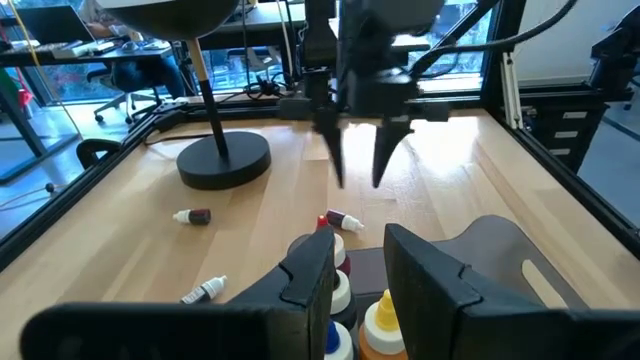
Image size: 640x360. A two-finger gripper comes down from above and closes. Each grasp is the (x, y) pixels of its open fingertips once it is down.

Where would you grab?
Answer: [[199, 233], [215, 209]]

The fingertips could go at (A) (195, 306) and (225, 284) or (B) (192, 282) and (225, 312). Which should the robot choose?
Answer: B

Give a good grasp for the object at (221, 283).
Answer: [[202, 280], [216, 313]]

